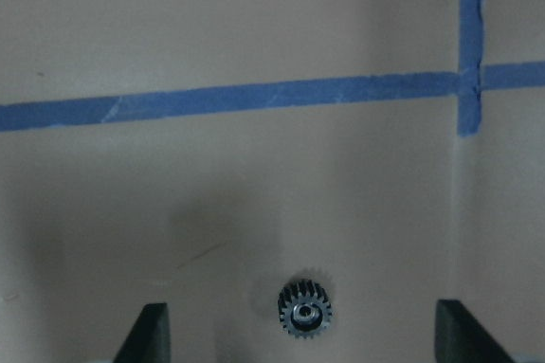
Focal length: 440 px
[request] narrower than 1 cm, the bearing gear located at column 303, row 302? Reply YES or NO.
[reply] NO.
